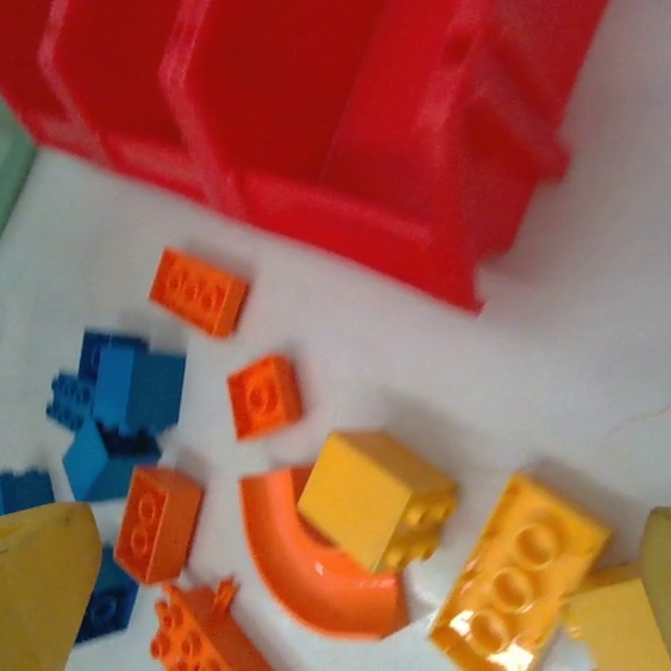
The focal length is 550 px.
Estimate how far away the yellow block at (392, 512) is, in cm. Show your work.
Physical span ≈ 4.9 cm
Opposite edges: (317, 461), (436, 542)
Span in pixels = √((436 - 317)² + (542 - 461)²) = 144 px
Depth = focal length · physical span / span in pixels = 550 · 4.9 / 144 = 18.7 cm
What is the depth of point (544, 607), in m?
0.162
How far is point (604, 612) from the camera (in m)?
0.133
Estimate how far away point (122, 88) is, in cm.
28.4
